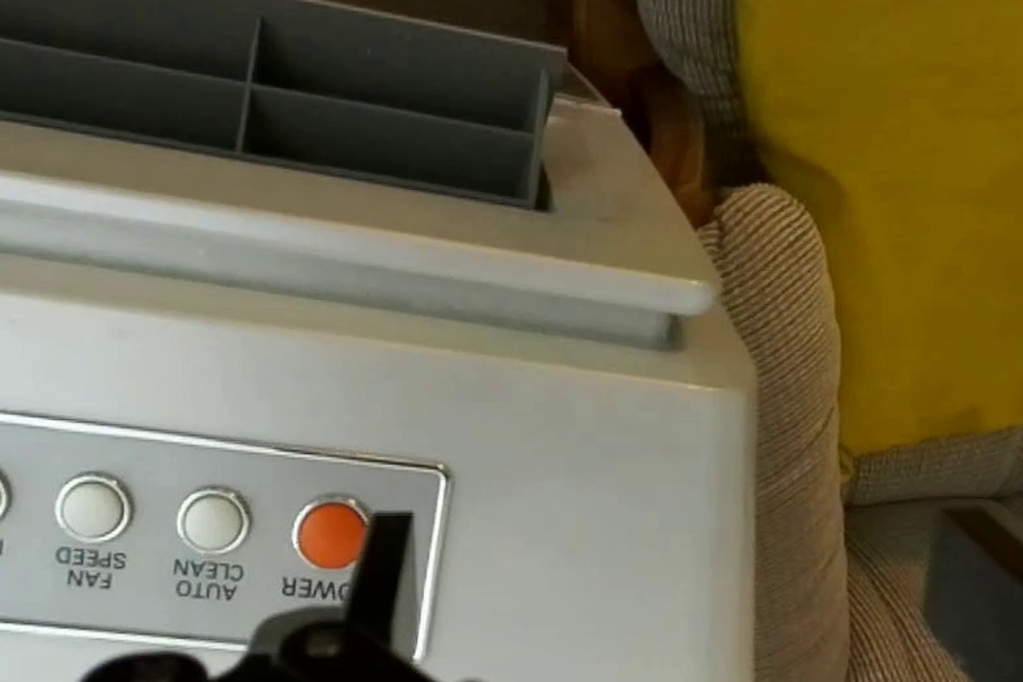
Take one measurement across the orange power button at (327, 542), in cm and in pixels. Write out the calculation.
Real size ≈ 1.6 cm
Opposite edges: (325, 568), (333, 500)
Apparent size = √((333 − 325)² + (568 − 500)²) = 68 px
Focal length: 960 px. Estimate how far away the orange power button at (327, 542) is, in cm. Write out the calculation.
Distance = focal length × real size ÷ apparent size = 960 × 1.6 ÷ 68 = 22.6 cm
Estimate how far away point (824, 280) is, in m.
0.47
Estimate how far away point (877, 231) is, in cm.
50.9
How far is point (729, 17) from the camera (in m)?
0.53
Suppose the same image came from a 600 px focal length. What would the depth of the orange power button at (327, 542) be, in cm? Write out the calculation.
Distance = focal length × real size ÷ apparent size = 600 × 1.6 ÷ 68 = 14.1 cm
